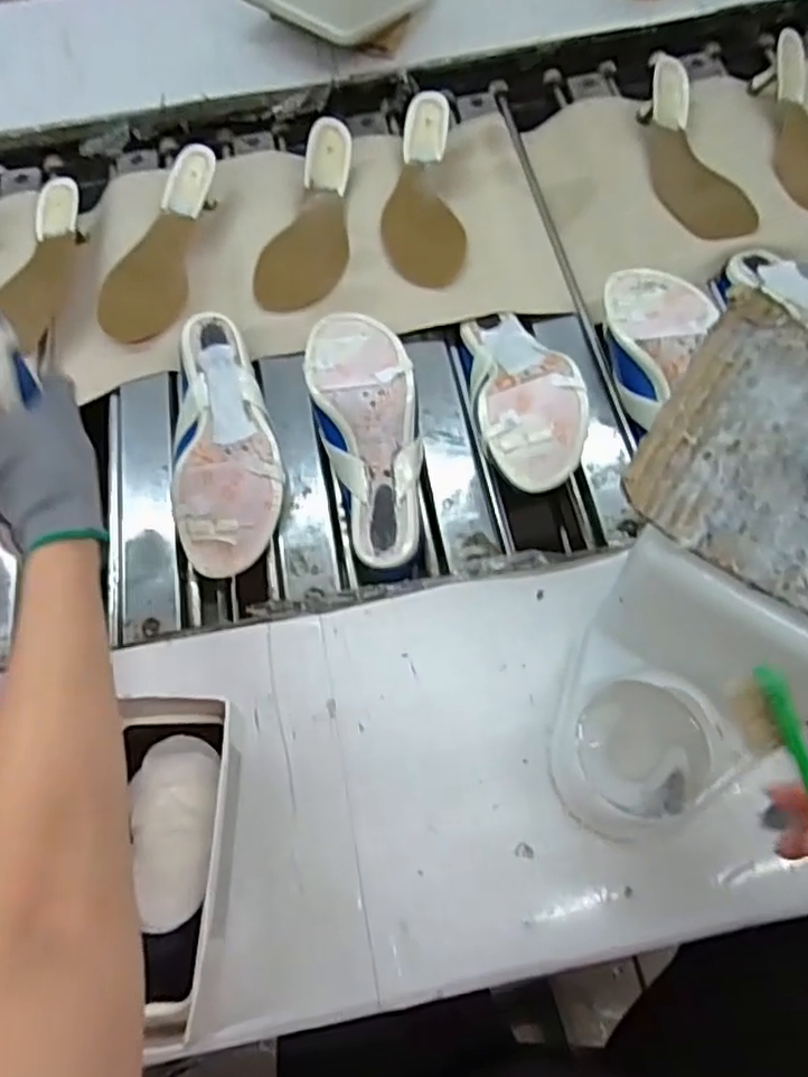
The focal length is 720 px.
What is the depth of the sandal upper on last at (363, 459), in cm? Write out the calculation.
Opposite edges: (339, 313), (402, 569)
Real span ~ 22.1 cm
Apparent span = sqrt((402 - 339)**2 + (569 - 313)**2) = 264 px
Distance = focal length * real span / apparent span = 720 * 22.1 / 264 = 60.3 cm
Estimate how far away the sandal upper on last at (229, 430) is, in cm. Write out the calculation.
Opposite edges: (226, 317), (224, 580)
Real span ~ 22.4 cm
Apparent span = sqrt((226 - 224)**2 + (580 - 317)**2) = 263 px
Distance = focal length * real span / apparent span = 720 * 22.4 / 263 = 61.3 cm
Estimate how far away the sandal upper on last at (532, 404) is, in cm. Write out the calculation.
Opposite edges: (508, 314), (547, 492)
Real span ~ 15.5 cm
Apparent span = sqrt((547 - 508)**2 + (492 - 314)**2) = 182 px
Distance = focal length * real span / apparent span = 720 * 15.5 / 182 = 61.3 cm
